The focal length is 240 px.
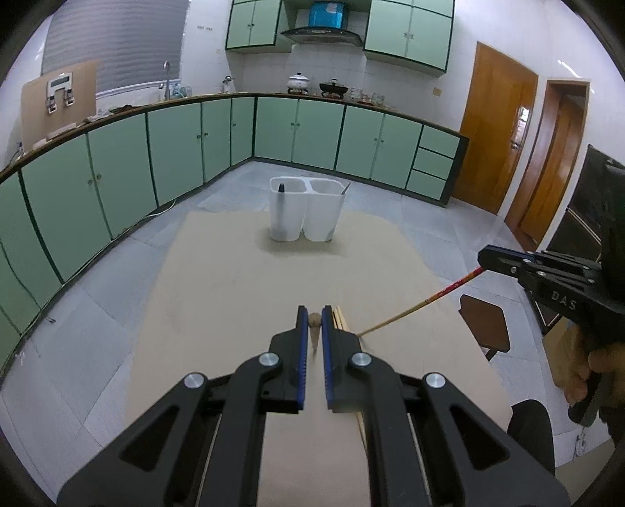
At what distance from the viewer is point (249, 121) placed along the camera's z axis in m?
2.150

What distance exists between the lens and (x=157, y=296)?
355 mm

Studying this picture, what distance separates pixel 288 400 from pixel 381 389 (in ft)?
0.091

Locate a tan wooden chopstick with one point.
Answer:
[315, 321]

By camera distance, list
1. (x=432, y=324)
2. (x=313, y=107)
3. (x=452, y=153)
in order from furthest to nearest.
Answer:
(x=313, y=107) → (x=452, y=153) → (x=432, y=324)

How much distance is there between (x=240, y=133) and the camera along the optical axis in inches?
82.49

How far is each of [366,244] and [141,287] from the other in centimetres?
107.0

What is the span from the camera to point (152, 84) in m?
1.288

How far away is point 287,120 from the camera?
215.1 centimetres

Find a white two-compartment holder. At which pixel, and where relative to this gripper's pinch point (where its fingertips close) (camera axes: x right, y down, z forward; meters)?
(307, 215), offset (-0.014, -0.119, 0.361)

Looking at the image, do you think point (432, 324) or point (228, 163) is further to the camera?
point (228, 163)

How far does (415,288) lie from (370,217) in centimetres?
27.4

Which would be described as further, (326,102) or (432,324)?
(326,102)

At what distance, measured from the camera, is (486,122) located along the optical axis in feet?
6.204

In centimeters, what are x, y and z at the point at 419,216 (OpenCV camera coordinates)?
(91.3, -34.3, 192.6)

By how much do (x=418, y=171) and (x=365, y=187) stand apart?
1.826ft

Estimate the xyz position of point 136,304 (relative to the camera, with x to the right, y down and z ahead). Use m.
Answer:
(-0.817, 0.227, 0.872)

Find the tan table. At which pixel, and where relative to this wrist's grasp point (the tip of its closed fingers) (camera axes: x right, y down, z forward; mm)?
(234, 273), offset (-145, -2, 295)

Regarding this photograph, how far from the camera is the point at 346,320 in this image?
1.240 feet

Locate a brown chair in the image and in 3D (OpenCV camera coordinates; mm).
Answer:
(484, 324), at (677, 272, 747)

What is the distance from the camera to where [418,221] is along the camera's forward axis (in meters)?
1.838
